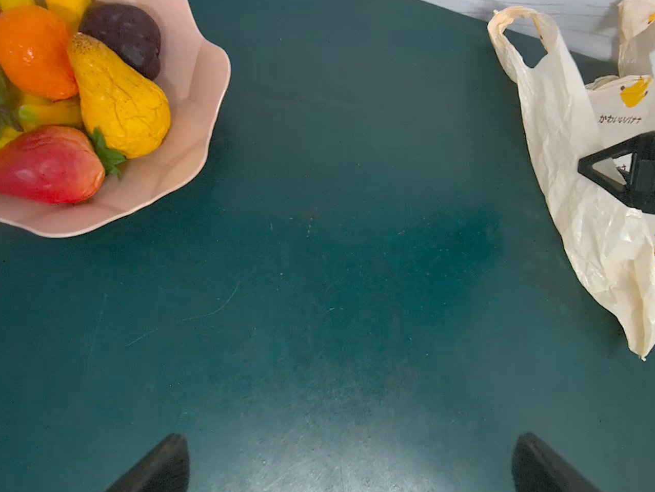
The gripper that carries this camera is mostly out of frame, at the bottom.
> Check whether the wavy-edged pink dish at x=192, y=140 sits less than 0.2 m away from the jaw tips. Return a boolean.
false
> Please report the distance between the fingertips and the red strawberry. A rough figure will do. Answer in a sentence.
The Euclidean distance from the gripper fingertips to the red strawberry is 0.29 m.
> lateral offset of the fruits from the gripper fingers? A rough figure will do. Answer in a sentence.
In the left-right direction, the fruits are displaced from the claw by 0.23 m to the left.
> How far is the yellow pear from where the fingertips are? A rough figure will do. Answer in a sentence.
The yellow pear sits 0.30 m from the gripper's fingertips.
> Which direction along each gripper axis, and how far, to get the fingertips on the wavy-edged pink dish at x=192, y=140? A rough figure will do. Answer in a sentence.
In the tool frame, the offset from the fingertips to the wavy-edged pink dish at x=192, y=140 is 0.14 m to the left, 0.04 m up and 0.26 m forward.
